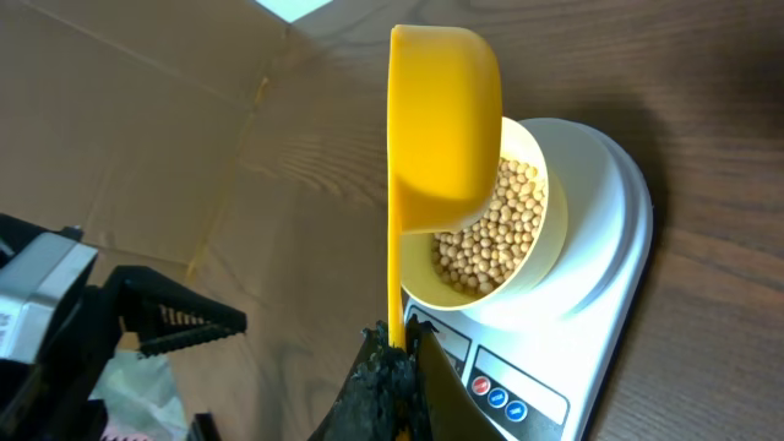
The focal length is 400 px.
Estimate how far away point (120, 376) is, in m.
0.869
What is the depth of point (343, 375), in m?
0.397
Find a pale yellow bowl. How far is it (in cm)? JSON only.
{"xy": [429, 289], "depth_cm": 24.9}
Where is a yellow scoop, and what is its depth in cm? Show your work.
Location: (445, 79)
Edge pixels: (388, 187), (493, 187)
Size in pixels = 493 − 388 = 105 px
Actual size ≈ 2.9 cm
Distance = focal length × actual size ÷ size in pixels = 400 × 2.9 ÷ 105 = 11.0 cm
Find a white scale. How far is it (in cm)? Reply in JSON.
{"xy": [529, 343], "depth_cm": 23.8}
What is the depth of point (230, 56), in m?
0.861
